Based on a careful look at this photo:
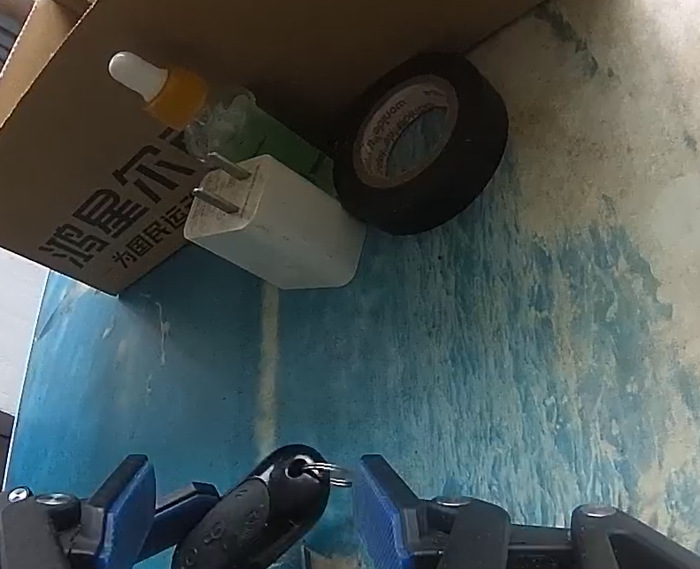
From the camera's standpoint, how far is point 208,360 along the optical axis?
28.1cm

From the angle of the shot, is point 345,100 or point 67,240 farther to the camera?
point 67,240

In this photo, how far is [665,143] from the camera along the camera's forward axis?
17.0cm

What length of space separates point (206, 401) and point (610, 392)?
17.2cm

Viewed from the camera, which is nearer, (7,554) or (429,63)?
(7,554)

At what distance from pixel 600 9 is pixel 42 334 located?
41.3cm

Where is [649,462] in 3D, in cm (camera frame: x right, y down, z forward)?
(7.3, 4.1, 14.1)

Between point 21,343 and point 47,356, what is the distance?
67.7cm

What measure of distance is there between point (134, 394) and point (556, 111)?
23.6cm

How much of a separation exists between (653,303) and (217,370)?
7.16 inches

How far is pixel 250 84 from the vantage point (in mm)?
244

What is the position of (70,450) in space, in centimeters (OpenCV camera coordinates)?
(-15.7, 9.5, 34.0)

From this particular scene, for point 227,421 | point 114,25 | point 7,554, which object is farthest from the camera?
point 227,421

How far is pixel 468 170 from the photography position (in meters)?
0.208

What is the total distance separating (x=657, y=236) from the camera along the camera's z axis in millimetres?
163

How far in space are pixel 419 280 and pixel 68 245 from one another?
0.202m

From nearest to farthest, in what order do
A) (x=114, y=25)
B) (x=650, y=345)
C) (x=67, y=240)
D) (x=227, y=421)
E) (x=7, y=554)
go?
(x=7, y=554), (x=650, y=345), (x=114, y=25), (x=227, y=421), (x=67, y=240)

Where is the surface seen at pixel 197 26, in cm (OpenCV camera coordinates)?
(-5.2, -9.3, 21.9)

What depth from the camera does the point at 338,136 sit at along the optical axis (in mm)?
252

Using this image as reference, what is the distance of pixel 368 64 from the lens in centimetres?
24.3

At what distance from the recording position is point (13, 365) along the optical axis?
0.973m

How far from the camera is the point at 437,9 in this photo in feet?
0.731

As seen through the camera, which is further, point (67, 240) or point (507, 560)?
point (67, 240)
